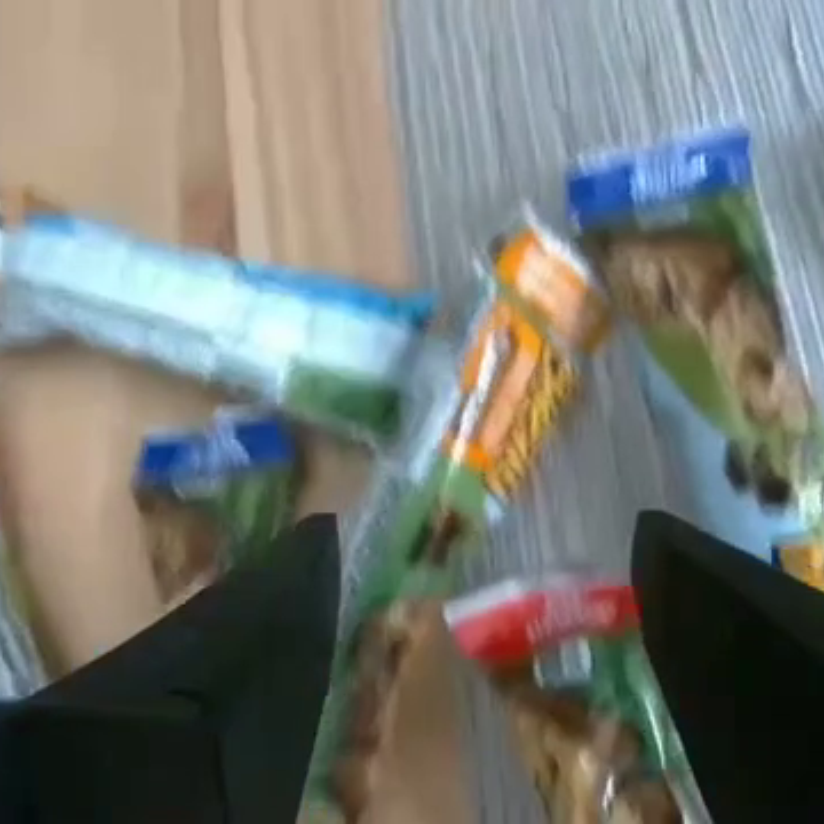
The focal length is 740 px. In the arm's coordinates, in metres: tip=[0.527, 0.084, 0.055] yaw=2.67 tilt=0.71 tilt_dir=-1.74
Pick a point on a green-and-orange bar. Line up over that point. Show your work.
Green-and-orange bar: pixel (461, 447)
Where the gripper would land: (526, 570)
Gap right in the image ≈ -0.010 m
Gap up in the image ≈ 0.023 m
Image right, in the arm's axes = (cos(yaw), sin(yaw)) = (cos(2.67), sin(2.67)) = (-0.891, 0.454)
Image up, in the arm's axes = (-sin(yaw), cos(yaw)) = (-0.454, -0.891)
Move = gap right · image right + gap up · image up = -0.010 · (-0.891, 0.454) + 0.023 · (-0.454, -0.891) = (-0.002, -0.025) m
New position = tip + move = (0.527, 0.084) + (-0.002, -0.025) = (0.525, 0.059) m
Distance to move = √((-0.002)² + (-0.025)²) = 0.025 m
Lined up already (within 0.02 m)? 0.025 ≥ 0.02, so no
